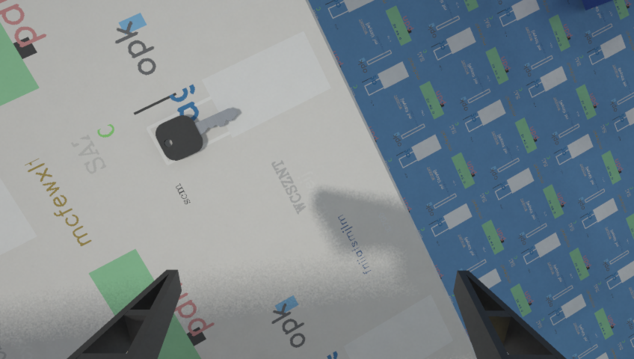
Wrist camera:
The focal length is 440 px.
- how about the key located at (188, 133), is it farther than 10 centimetres from the camera
True or false?
- True
- depth of point (105, 106)
- 21.6 centimetres
- I'm trying to tell which is farther from the camera, point (410, 292) or point (157, 99).
- Point (410, 292)
- Find the distance between point (555, 176) and the camera.
- 119.7 centimetres
